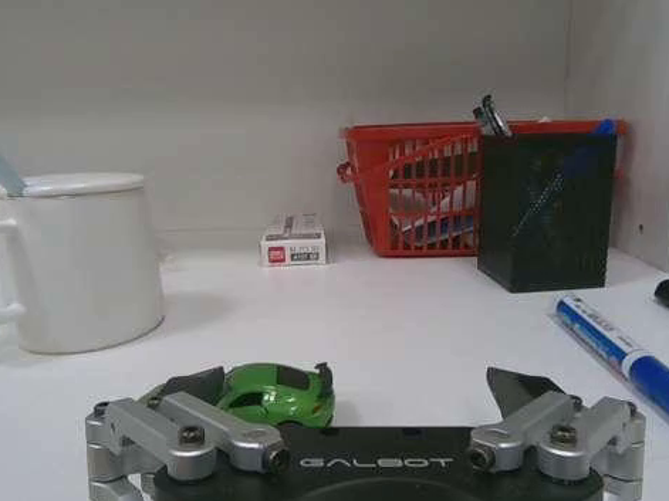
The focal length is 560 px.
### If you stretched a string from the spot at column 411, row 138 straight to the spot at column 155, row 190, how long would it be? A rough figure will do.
34 centimeters

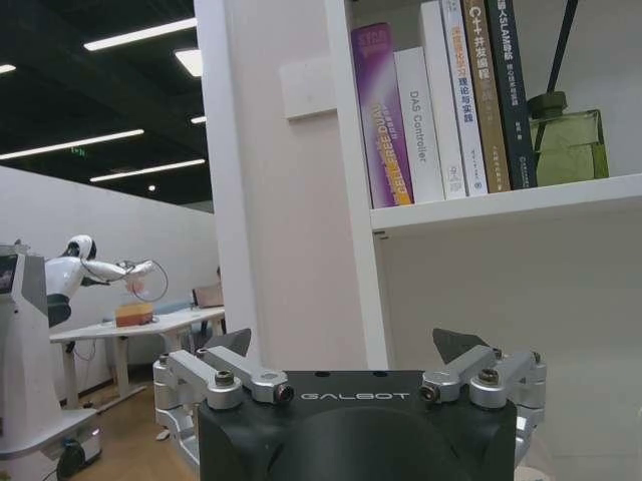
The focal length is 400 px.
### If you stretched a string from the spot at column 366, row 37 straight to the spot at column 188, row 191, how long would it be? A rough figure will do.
627 centimeters

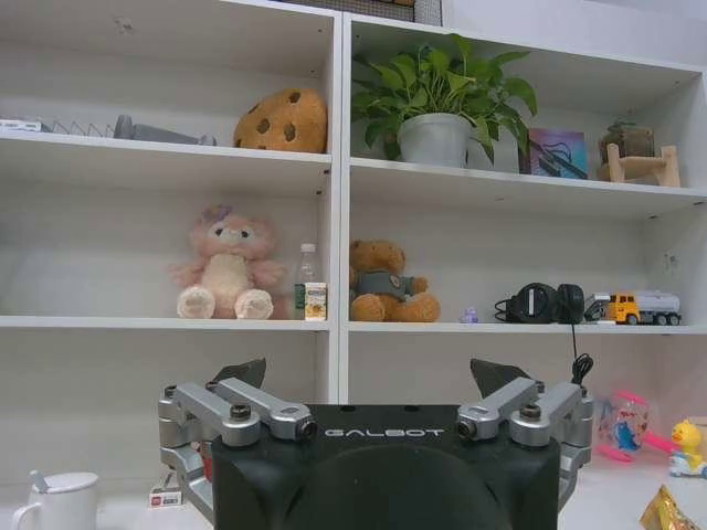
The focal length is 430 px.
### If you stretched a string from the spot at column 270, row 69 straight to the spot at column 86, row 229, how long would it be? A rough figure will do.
61 centimeters

